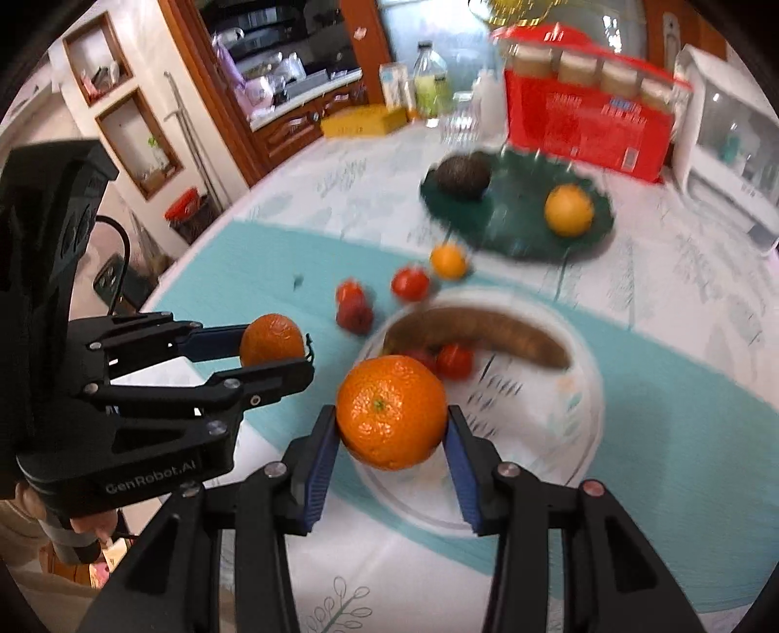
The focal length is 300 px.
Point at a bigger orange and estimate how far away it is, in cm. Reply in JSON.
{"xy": [391, 410], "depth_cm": 10.4}
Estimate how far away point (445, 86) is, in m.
0.447
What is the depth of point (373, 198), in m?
0.382
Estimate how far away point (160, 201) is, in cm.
109.7
